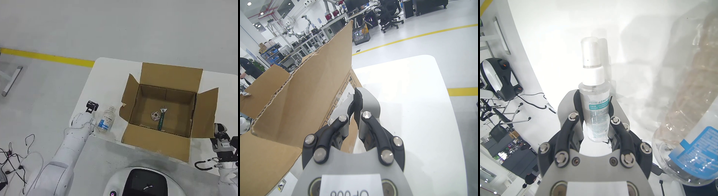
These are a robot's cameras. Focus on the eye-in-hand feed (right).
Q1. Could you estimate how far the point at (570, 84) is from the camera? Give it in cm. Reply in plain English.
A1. The point at (570, 84) lies at roughly 15.5 centimetres from the camera.

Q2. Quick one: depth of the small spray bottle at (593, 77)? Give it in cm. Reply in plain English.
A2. In camera coordinates, the small spray bottle at (593, 77) has a depth of 9.8 centimetres.

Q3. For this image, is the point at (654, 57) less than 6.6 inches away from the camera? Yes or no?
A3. Yes.

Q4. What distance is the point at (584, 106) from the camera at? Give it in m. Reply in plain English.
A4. The point at (584, 106) is at a depth of 0.115 metres.

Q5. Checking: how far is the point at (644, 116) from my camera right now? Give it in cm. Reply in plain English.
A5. Relative to the camera, the point at (644, 116) sits at a depth of 12.7 centimetres.

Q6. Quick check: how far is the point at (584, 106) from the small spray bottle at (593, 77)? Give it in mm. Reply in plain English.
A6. Taking depth into account, the point at (584, 106) and the small spray bottle at (593, 77) are 39 millimetres apart.

